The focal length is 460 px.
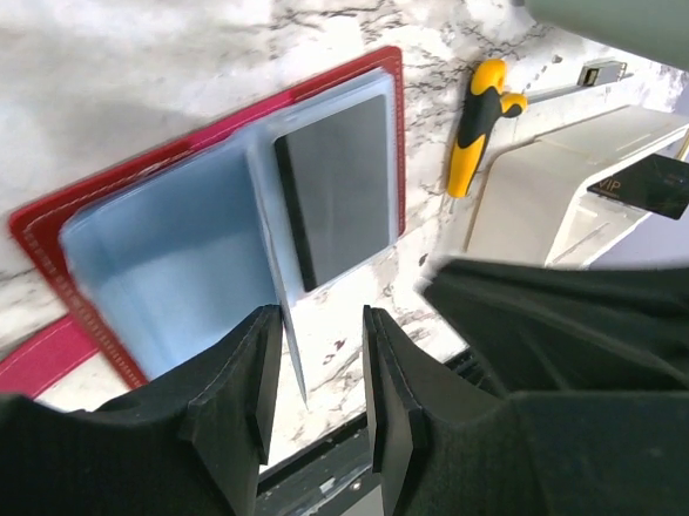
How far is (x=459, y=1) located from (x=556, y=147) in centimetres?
15.1

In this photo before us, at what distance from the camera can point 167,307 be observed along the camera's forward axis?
0.575ft

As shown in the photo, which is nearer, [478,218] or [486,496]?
[486,496]

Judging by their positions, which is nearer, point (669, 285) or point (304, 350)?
point (669, 285)

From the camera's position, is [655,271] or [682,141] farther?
[682,141]

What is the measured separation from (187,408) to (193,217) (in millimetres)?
107

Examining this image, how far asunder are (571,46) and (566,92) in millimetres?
36

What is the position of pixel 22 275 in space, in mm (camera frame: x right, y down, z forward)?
(-98, 5, 138)

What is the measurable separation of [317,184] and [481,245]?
168 millimetres

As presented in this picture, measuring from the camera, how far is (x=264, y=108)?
6.56 inches

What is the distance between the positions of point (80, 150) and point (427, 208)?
195 mm

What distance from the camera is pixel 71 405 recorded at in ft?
0.57

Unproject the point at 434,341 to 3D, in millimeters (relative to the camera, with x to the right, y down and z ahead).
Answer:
(78, 73, 398)

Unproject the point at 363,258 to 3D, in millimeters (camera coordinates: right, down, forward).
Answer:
(10, 0, 254)

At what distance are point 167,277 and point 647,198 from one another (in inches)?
17.61

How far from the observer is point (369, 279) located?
0.903 ft

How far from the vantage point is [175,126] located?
0.15 m

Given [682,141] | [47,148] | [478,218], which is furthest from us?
[682,141]

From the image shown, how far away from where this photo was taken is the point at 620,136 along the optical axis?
335 mm

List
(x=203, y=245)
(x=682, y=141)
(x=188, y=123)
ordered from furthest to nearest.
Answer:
(x=682, y=141) > (x=203, y=245) > (x=188, y=123)

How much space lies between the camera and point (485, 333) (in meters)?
0.17

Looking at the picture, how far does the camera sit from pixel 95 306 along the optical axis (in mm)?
155

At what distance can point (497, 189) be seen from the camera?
0.30 m
